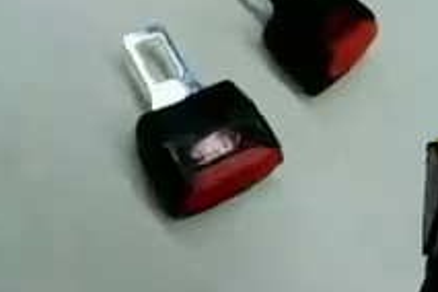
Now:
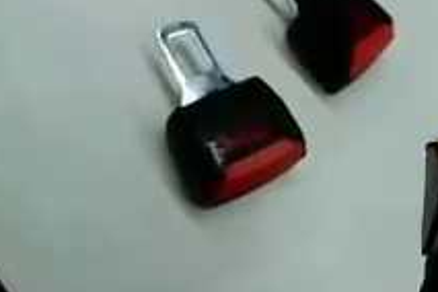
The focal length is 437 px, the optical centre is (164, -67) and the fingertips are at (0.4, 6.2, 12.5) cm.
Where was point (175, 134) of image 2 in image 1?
[145, 142]
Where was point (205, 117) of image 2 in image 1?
[174, 124]
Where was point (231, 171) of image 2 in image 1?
[201, 180]
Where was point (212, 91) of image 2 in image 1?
[182, 96]
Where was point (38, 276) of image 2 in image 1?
[12, 284]
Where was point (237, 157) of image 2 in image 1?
[207, 164]
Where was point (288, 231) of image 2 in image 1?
[270, 238]
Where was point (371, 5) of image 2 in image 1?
[350, 0]
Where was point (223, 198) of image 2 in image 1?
[194, 208]
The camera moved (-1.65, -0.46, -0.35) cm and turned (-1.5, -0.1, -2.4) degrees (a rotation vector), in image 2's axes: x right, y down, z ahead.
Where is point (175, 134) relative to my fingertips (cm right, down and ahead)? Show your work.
Match in image 1: (145, 142)
Lens distortion: too large to triangulate
Depth by eye ≈ 17.5 cm
Right of the camera ≈ 0.5 cm
Down from the camera ≈ 8.7 cm
Offset = (right, down, depth) − fingertips = (0.5, 8.7, 17.5) − (0.4, 6.2, 12.5) = (0.1, 2.5, 5.0) cm
Would closing now pinch that exact spot? no
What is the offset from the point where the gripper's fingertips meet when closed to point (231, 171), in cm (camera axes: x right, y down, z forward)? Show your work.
Match in image 1: (201, 180)
Lens distortion: too large to triangulate
Depth by eye ≈ 15.9 cm
Right of the camera ≈ 2.7 cm
Down from the camera ≈ 9.8 cm
Offset = (right, down, depth) − fingertips = (2.7, 9.8, 15.9) − (0.4, 6.2, 12.5) = (2.3, 3.6, 3.4) cm
Would closing now pinch that exact spot? no
